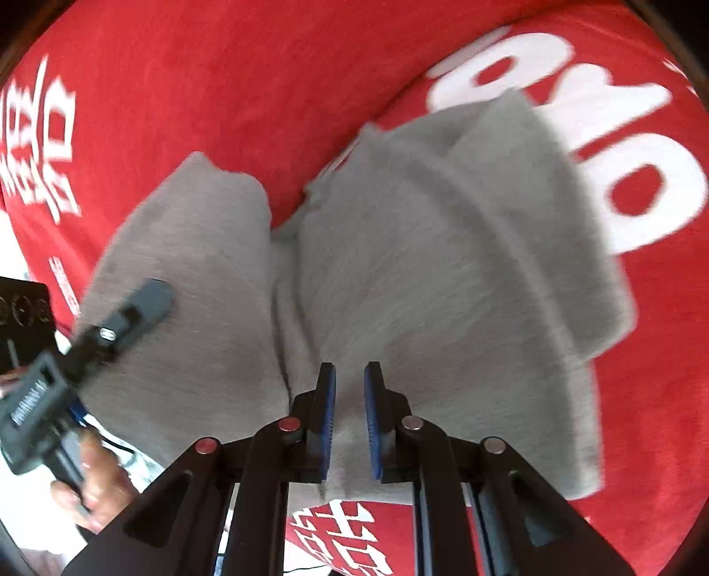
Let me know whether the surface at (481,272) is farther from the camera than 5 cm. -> Yep.
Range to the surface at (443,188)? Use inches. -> 4.9 in.
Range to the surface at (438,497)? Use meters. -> 0.047 m.
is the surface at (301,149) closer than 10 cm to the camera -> Nope.
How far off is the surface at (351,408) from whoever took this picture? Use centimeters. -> 12.8 cm.
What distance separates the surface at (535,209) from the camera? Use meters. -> 0.098 m.
